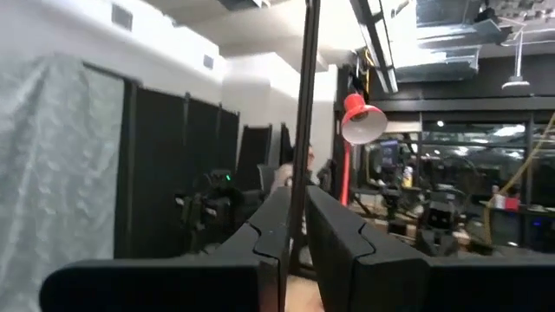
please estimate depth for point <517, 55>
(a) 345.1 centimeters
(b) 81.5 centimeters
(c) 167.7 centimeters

(a)

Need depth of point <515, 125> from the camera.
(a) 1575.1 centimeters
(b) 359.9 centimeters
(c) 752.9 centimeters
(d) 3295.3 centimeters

(b)

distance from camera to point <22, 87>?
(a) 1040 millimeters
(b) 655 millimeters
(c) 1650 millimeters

(c)

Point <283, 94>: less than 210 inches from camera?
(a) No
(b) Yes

(b)

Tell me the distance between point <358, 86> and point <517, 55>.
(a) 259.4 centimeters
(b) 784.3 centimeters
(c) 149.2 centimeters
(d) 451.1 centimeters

(a)

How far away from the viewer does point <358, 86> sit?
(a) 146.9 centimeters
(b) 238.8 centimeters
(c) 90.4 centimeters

(b)

